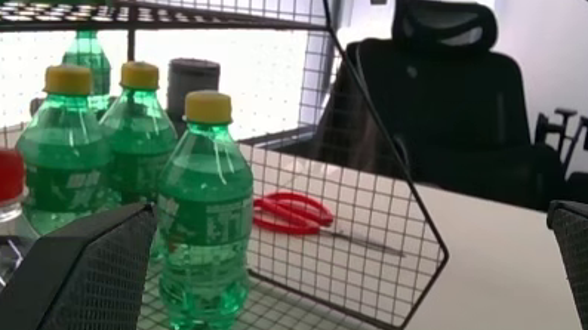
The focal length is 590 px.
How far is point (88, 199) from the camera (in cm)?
38.8
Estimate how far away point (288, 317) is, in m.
0.423
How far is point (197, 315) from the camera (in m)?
0.383
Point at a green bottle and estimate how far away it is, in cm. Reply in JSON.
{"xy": [205, 188], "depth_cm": 35.6}
